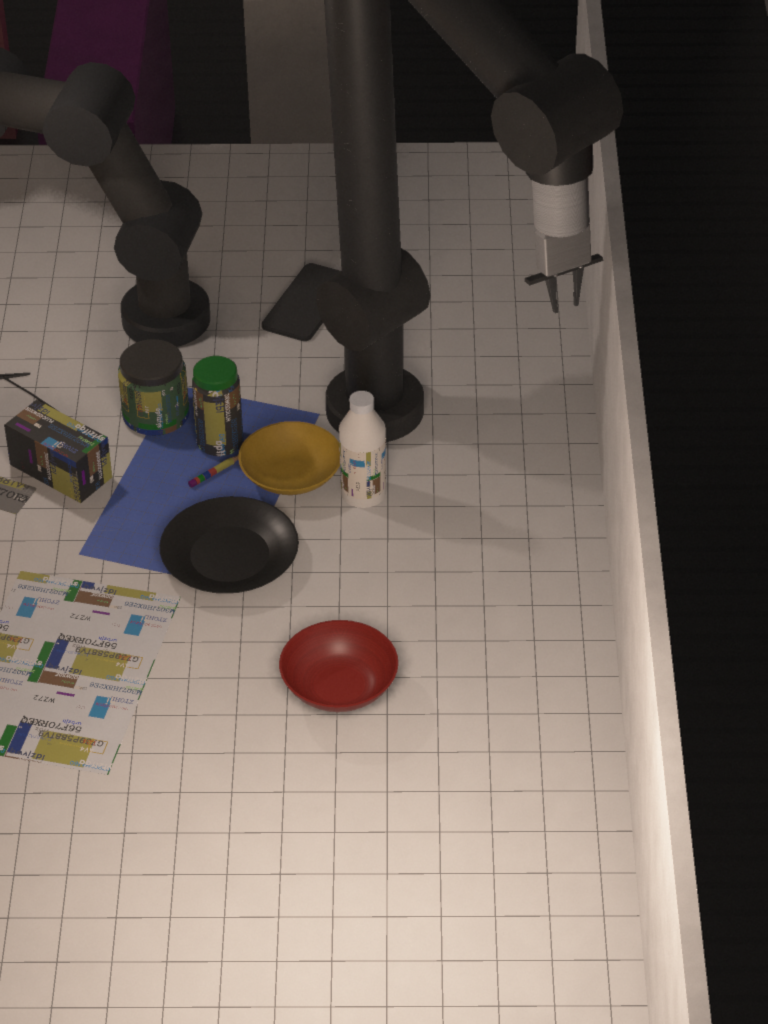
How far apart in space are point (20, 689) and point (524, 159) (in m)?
0.874

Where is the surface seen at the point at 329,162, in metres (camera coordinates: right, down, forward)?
(-0.082, -0.525, 3.837)

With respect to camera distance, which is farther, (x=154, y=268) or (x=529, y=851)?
(x=154, y=268)

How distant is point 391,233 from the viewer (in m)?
3.191

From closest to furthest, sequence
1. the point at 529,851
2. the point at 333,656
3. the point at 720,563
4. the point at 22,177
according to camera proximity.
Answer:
the point at 529,851
the point at 333,656
the point at 22,177
the point at 720,563

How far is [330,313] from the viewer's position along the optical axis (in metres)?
3.279

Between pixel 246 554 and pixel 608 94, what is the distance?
2.529ft

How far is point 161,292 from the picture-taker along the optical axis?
348.5cm

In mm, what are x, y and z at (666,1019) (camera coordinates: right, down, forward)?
(279, 502, 2528)

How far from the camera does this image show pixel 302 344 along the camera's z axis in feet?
11.577

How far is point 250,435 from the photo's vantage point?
334.1 centimetres

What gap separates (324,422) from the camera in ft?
11.190

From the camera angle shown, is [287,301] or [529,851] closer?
[529,851]

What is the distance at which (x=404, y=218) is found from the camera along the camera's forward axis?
3.735 m

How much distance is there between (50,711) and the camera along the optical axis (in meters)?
3.040

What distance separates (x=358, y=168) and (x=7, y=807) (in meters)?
0.875

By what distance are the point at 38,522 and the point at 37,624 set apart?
0.182 metres
